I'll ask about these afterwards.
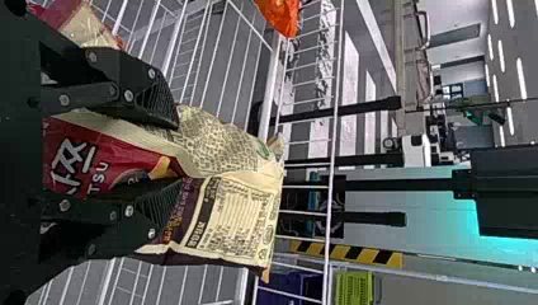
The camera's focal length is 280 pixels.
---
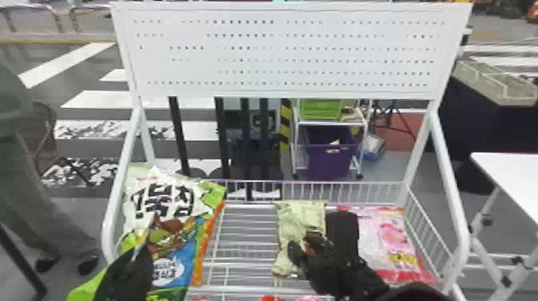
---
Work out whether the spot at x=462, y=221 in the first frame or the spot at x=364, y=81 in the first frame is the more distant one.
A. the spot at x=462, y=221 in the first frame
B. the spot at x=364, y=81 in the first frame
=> B
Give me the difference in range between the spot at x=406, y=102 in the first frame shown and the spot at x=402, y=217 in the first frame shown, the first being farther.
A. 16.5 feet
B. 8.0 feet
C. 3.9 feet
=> A
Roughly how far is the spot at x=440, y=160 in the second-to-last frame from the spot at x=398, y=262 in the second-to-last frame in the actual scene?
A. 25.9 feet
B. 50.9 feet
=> A
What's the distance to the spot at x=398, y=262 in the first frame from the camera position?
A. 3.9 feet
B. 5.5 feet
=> B
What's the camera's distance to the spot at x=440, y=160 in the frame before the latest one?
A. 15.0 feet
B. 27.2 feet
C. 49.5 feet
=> B
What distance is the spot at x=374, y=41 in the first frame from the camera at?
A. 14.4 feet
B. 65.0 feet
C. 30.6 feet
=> A
